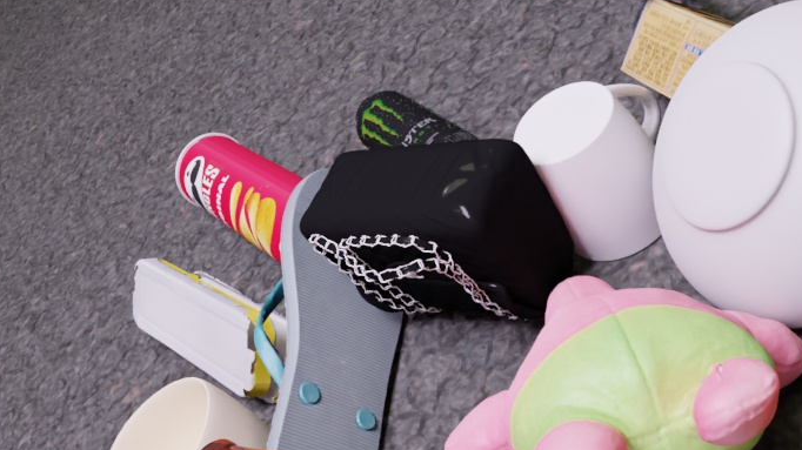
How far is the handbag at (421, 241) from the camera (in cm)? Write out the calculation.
Opposite edges: (300, 222), (571, 239)
Real span: about 17.0 cm
Span in pixels = sqrt((571 - 300)^2 + (239 - 222)^2) = 272 px
Focal length: about 1080 px
Depth = focal length * real span / span in pixels = 1080 * 17.0 / 272 = 67.5 cm
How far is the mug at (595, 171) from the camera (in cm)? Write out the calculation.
Opposite edges: (590, 82), (591, 260)
Real span: about 11.3 cm
Span in pixels = sqrt((591 - 590)^2 + (260 - 82)^2) = 178 px
Depth = focal length * real span / span in pixels = 1080 * 11.3 / 178 = 68.6 cm
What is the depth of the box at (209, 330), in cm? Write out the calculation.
Opposite edges: (135, 265), (284, 349)
Real span: about 13.3 cm
Span in pixels = sqrt((284 - 135)^2 + (349 - 265)^2) = 171 px
Depth = focal length * real span / span in pixels = 1080 * 13.3 / 171 = 84.0 cm
